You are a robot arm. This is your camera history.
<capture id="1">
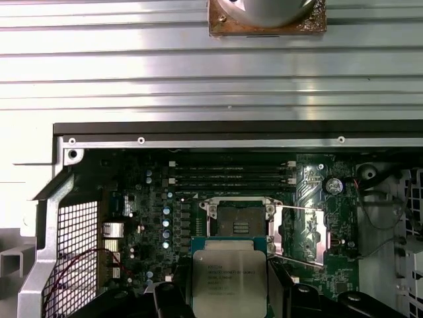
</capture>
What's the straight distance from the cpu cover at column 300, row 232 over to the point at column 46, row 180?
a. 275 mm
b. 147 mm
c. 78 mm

a. 275 mm

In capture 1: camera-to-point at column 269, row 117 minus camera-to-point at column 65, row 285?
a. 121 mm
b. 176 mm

a. 121 mm

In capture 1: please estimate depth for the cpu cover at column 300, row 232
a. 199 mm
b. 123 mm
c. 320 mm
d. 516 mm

c. 320 mm

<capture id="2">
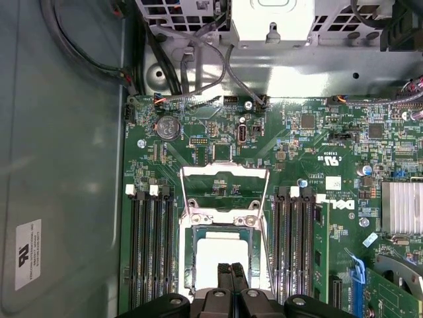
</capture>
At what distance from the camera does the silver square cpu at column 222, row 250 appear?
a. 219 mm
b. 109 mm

a. 219 mm

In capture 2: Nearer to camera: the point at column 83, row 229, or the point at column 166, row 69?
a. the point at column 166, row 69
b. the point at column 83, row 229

b. the point at column 83, row 229

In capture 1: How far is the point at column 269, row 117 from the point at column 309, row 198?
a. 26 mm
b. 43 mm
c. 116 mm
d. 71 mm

c. 116 mm

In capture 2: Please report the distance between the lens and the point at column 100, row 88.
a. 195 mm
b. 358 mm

a. 195 mm

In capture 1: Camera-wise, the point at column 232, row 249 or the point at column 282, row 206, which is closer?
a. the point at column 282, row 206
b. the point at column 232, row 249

b. the point at column 232, row 249

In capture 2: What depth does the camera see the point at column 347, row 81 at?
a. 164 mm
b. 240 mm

b. 240 mm

